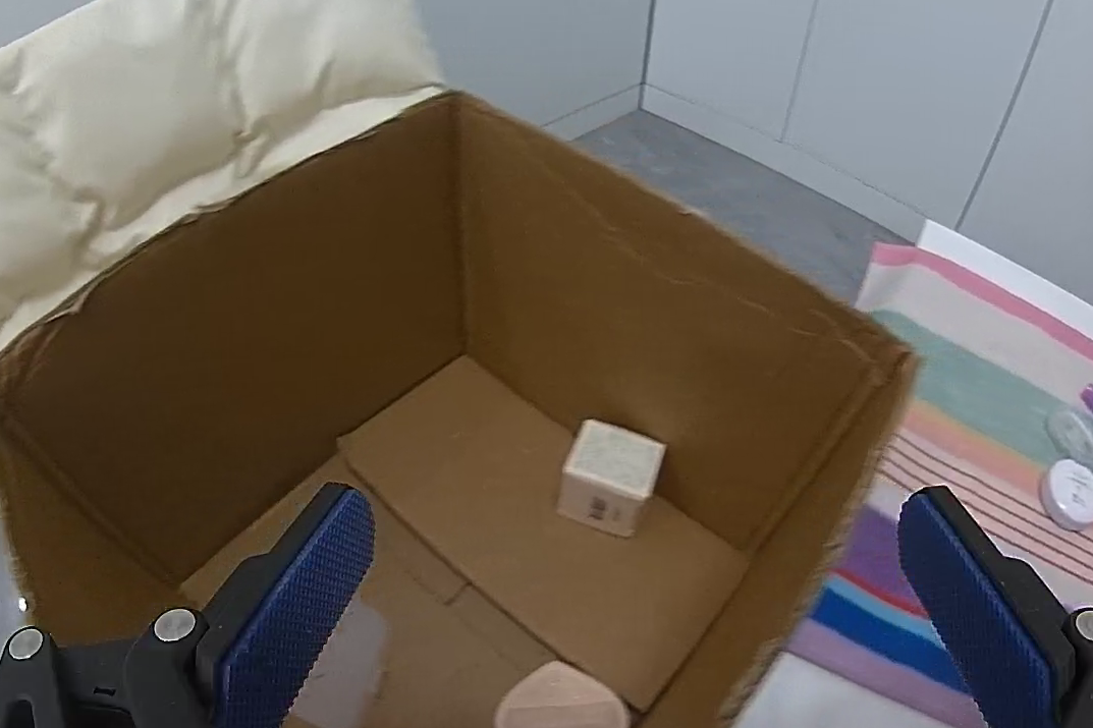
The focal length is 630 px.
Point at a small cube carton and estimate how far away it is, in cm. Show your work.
Pixel: (613, 471)
Opposite edges: (564, 462), (652, 494)
Apparent size = √((652 − 564)² + (494 − 462)²) = 94 px
Real size ≈ 5.4 cm
Distance from the camera = focal length × real size / apparent size = 630 × 5.4 / 94 = 36.2 cm
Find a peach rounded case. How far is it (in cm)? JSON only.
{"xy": [562, 719], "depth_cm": 27.9}
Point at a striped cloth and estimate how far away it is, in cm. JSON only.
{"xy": [995, 378], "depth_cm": 45.5}
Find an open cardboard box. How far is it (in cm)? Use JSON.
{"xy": [700, 245], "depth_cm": 27.7}
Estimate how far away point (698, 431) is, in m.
0.349
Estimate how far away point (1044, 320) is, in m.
0.516
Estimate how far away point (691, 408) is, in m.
0.342
